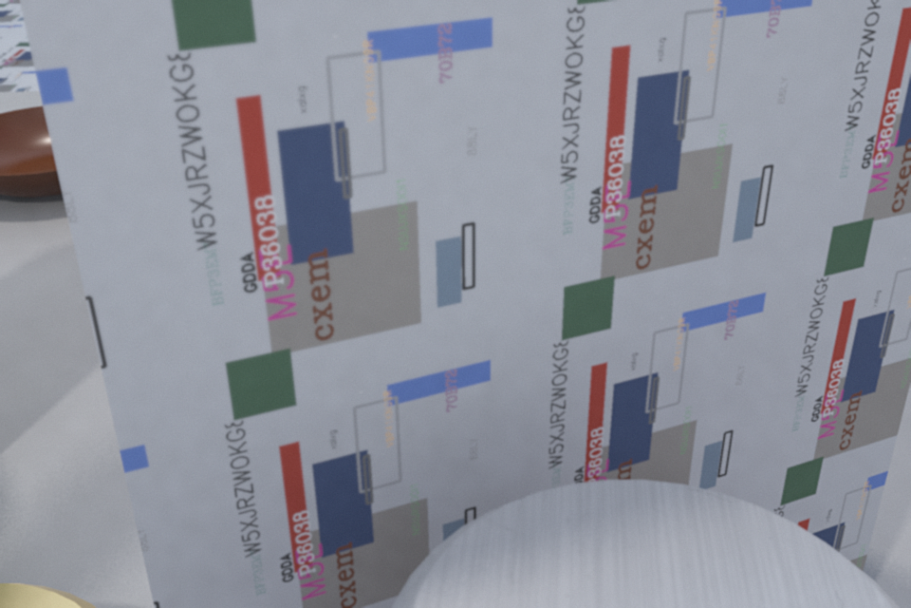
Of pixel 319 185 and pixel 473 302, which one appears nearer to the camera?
pixel 319 185

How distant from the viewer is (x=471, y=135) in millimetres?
156

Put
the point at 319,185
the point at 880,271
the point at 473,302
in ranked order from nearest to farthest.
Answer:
1. the point at 319,185
2. the point at 473,302
3. the point at 880,271

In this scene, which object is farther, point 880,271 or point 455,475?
point 880,271

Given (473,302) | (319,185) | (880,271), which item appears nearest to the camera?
(319,185)

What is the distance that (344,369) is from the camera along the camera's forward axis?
6.54 inches

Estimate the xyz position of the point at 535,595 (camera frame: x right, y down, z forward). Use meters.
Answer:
(0.011, 0.040, 0.137)

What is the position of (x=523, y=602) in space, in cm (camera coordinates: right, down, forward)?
(0.9, 4.1, 13.6)

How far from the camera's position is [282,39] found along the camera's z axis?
0.137 metres

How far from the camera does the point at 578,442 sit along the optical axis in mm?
196

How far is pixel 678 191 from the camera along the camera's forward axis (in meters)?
0.177

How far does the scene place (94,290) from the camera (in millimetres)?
143

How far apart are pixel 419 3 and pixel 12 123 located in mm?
520

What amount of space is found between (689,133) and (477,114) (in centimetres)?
4.1

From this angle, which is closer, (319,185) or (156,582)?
(319,185)

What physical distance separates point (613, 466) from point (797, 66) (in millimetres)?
85

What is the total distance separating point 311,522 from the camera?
178mm

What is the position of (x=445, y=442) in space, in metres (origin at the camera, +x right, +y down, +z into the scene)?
(-0.002, 0.025, 0.182)

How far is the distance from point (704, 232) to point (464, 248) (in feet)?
0.160

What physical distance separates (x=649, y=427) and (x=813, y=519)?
0.215 feet

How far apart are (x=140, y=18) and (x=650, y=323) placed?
0.349ft

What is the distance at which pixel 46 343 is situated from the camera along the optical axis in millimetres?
409

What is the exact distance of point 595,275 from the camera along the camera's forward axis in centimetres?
17.9
